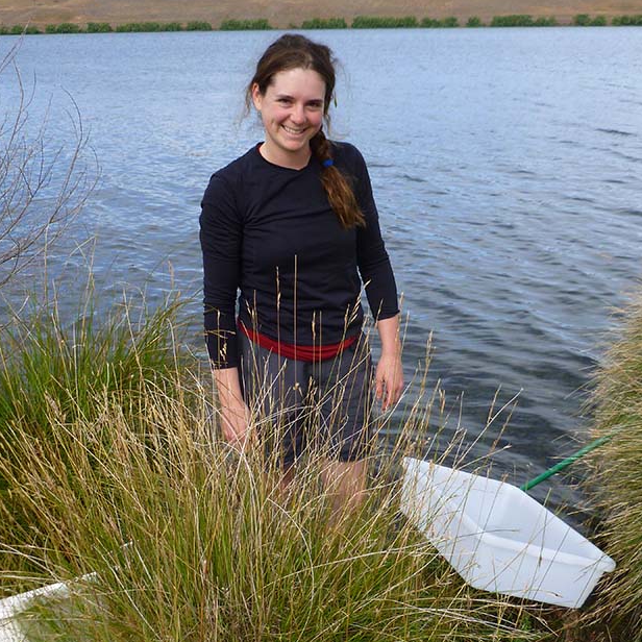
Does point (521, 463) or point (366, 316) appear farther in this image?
point (521, 463)

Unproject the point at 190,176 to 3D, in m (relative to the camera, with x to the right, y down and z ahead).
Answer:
(-2.23, -2.46, 14.26)

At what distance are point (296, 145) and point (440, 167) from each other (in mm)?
12498

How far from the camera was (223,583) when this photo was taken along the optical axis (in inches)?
82.2

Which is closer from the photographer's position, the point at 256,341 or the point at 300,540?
the point at 300,540

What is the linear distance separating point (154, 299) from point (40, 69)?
96.5 feet

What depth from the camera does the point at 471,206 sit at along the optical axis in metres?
12.0

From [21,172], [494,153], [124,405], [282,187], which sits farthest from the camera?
[494,153]

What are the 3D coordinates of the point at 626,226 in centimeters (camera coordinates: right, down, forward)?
(387, -119, 1053)

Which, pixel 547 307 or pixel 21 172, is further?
pixel 547 307

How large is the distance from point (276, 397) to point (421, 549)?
2.42ft

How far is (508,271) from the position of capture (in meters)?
9.04

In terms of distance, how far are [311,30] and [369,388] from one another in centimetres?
6354

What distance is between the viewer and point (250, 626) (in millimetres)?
2062

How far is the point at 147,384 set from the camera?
11.9 ft

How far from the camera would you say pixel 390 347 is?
316cm

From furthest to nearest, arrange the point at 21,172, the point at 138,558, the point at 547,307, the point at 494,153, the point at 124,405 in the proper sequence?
the point at 494,153 > the point at 547,307 > the point at 21,172 > the point at 124,405 > the point at 138,558

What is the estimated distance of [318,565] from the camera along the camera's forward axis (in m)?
2.12

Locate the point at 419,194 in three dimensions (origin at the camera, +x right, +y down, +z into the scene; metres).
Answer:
(1.51, -1.95, 12.82)

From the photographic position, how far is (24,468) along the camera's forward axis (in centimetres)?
281

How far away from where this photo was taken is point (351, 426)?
302 centimetres

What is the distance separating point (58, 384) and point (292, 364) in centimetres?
94

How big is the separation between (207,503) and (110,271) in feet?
24.2
